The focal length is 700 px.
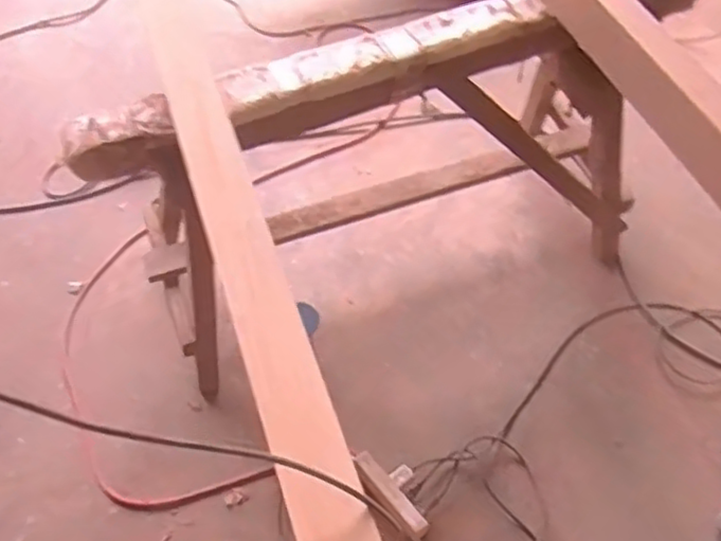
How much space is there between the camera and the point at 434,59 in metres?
1.233

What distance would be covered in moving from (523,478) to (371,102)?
77.8 centimetres

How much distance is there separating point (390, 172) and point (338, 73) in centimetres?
76.5

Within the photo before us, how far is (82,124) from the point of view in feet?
3.711

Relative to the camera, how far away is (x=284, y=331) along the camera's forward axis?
796mm

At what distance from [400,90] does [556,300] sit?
2.062 ft

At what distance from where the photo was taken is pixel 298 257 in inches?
66.57

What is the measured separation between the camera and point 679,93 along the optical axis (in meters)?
1.036

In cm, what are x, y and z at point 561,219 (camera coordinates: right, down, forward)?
(47.0, -12.1, 168.8)

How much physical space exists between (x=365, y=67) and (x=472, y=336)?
0.655 meters

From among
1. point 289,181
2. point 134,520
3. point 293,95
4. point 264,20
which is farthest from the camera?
point 264,20

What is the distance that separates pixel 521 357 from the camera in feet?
5.034

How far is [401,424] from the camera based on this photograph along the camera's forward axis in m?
1.475

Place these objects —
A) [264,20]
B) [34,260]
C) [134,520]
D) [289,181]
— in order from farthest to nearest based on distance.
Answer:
[264,20] > [289,181] > [34,260] > [134,520]

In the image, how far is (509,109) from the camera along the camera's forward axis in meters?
1.787

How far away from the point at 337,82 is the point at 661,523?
3.272ft

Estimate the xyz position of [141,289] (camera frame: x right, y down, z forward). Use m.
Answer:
(-0.512, 0.044, 1.603)

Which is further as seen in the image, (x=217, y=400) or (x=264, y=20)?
(x=264, y=20)

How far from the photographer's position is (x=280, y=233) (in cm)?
148.1

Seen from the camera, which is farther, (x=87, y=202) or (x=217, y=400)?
(x=87, y=202)

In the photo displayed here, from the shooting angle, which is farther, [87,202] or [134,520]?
[87,202]

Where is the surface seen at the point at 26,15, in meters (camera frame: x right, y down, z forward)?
(-1.127, -0.863, 2.277)

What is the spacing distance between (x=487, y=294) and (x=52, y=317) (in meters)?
1.004
